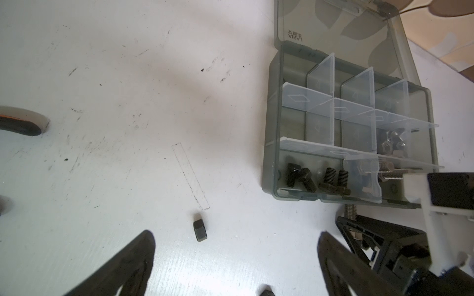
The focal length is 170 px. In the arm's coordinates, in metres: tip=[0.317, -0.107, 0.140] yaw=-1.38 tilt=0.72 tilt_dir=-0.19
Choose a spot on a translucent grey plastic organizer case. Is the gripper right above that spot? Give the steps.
Translucent grey plastic organizer case: pixel (338, 105)
Spot straight below the gripper: (206, 207)
Gap right in the picture ≈ 0.179 m
Gap up in the picture ≈ 0.131 m
Picture right, in the arm's axes = (cos(yaw), sin(yaw)) = (cos(-1.38), sin(-1.38)) = (0.190, -0.982)
Picture up, in the arm's axes = (-sin(yaw), cos(yaw)) = (0.982, 0.190)
Move = gap right × picture right + gap up × picture up = 0.179 × (0.190, -0.982) + 0.131 × (0.982, 0.190) = (0.163, -0.151) m
Target = tip + move = (0.317, -0.107) + (0.163, -0.151) = (0.480, -0.258) m
Length of the move = √(0.163² + (-0.151)²) = 0.222 m
Lined up (within 0.02 m)? 0.222 ≥ 0.02, so no
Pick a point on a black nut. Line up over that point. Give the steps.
Black nut: pixel (200, 229)
Spot straight below the gripper: (206, 207)
Gap right in the picture ≈ -0.008 m
Gap up in the picture ≈ -0.021 m
Picture right, in the arm's axes = (cos(yaw), sin(yaw)) = (cos(-1.38), sin(-1.38)) = (0.190, -0.982)
Picture up, in the arm's axes = (-sin(yaw), cos(yaw)) = (0.982, 0.190)
Move = gap right × picture right + gap up × picture up = -0.008 × (0.190, -0.982) + (-0.021) × (0.982, 0.190) = (-0.022, 0.004) m
Target = tip + move = (0.317, -0.107) + (-0.022, 0.004) = (0.295, -0.103) m
Length of the move = √((-0.022)² + 0.004²) = 0.022 m
Lined up already (within 0.02 m)? 0.022 ≥ 0.02, so no
